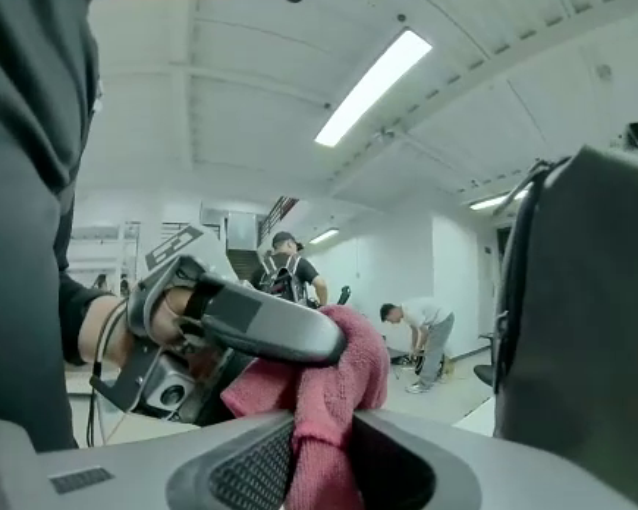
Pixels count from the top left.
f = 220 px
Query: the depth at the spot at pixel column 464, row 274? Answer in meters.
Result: 3.457 meters
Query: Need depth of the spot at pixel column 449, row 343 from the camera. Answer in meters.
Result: 3.030 meters
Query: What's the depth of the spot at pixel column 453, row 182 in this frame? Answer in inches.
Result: 128.0 inches
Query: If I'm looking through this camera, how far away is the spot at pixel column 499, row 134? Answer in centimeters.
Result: 205.1 centimeters
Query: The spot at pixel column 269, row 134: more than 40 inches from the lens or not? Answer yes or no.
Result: yes
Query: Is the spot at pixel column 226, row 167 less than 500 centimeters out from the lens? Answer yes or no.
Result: yes
